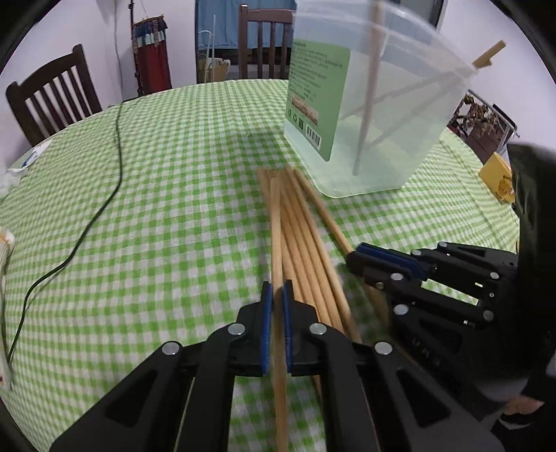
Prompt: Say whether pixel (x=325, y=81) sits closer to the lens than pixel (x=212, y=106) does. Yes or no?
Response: yes

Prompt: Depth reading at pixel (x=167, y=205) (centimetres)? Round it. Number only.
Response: 17

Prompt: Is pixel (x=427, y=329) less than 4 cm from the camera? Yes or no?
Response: no

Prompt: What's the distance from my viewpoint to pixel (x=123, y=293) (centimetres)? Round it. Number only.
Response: 13

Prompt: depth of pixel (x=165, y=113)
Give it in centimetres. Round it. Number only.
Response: 27

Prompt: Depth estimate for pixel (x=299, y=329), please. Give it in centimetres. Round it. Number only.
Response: 8

